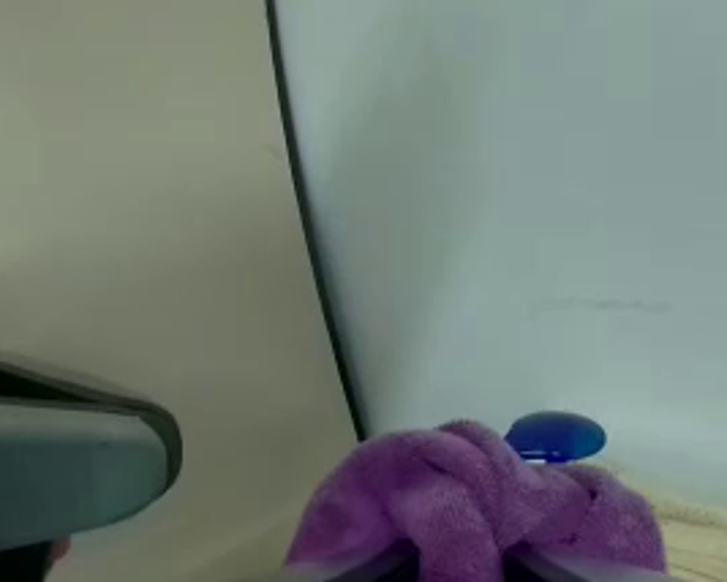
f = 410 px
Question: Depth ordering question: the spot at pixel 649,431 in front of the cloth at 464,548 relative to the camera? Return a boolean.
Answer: False

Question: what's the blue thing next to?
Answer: It's right next to the purple cloth, just behind it.

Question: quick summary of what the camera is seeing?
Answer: A close view of pale surfaces split by a dark line, with a bunched purple cloth at the bottom, a shiny blue rounded object by it, and a rounded grey-green object with a dark edge at the left.

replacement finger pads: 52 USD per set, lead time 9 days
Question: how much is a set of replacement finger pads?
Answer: A set costs 52 USD.

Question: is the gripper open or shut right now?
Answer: Can't tell for sure, since the cloth covers most of the fingertips.

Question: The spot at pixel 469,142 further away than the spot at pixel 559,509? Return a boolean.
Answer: True

